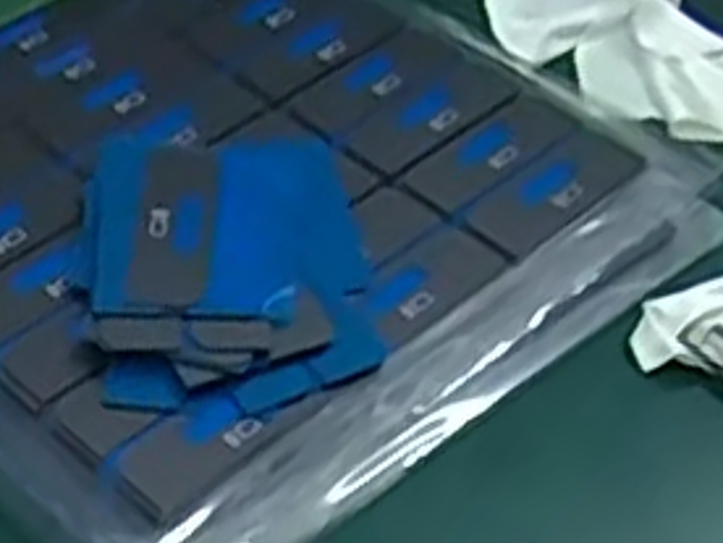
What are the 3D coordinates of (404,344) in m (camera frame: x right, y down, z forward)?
(0.012, 0.022, 0.443)

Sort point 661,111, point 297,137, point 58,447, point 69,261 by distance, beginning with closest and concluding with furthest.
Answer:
point 58,447, point 69,261, point 297,137, point 661,111

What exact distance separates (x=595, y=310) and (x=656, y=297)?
1.9cm

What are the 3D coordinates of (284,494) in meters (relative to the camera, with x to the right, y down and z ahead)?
(-0.021, 0.061, 0.400)

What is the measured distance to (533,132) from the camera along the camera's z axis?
0.523m

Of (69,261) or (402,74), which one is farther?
(402,74)

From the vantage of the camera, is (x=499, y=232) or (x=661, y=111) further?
(x=661, y=111)

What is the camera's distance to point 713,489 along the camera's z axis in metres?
0.440

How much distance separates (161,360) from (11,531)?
6.6 centimetres

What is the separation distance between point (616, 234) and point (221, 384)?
0.152 m

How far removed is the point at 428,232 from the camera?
0.479m

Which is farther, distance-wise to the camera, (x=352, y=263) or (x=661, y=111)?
(x=661, y=111)

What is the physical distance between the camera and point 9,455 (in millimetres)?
402

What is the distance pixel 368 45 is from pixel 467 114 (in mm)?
50

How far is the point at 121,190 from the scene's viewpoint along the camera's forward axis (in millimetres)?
467

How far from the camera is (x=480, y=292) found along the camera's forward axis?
46.4 cm

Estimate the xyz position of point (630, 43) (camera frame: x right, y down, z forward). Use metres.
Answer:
(0.100, -0.086, 0.592)

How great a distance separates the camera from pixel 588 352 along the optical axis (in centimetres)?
47.3

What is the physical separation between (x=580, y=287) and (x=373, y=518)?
11.5cm

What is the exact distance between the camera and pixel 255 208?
466 mm

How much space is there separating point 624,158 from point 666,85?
0.059m

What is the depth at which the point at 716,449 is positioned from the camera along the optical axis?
0.450m

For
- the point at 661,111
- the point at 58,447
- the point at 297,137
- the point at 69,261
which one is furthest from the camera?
the point at 661,111
